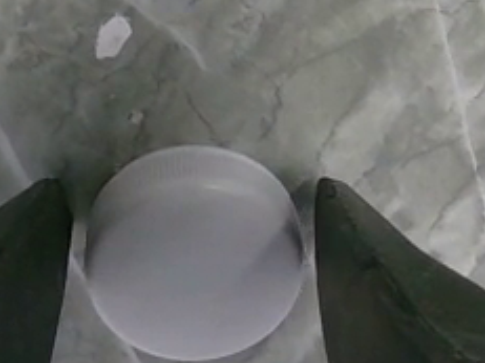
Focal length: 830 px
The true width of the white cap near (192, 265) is 38 mm.
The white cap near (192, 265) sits 144 mm from the camera.
